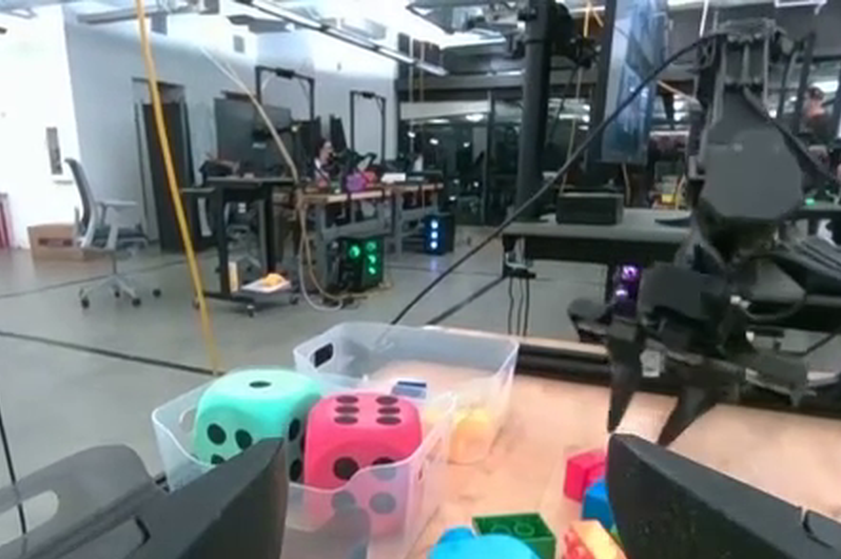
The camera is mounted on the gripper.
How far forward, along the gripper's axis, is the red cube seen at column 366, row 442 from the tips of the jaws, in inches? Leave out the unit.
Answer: 10.1
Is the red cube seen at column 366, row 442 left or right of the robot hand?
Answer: left
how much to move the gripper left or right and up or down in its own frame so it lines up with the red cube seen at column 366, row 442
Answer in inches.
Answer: left 0.9 / down 5.4
